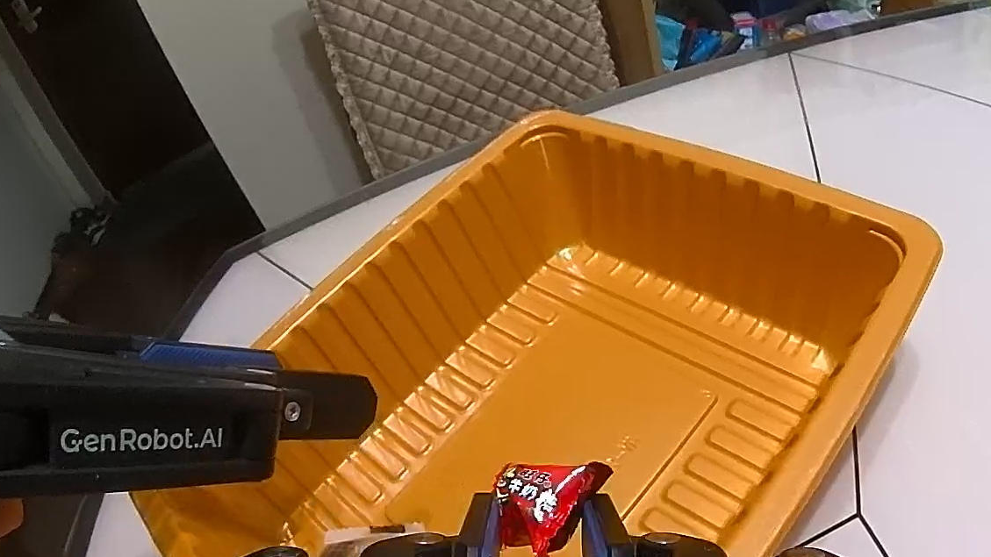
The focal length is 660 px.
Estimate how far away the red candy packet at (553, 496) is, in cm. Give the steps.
True size ~ 1.9 cm
Edge pixels: (552, 464), (556, 550)
Apparent size = sqrt((556 - 552)**2 + (550 - 464)**2) = 86 px
Distance from the camera = focal length * true size / apparent size = 660 * 1.9 / 86 = 14.6 cm
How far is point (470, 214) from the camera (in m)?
0.312
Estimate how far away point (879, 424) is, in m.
0.246
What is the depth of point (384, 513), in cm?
27.5
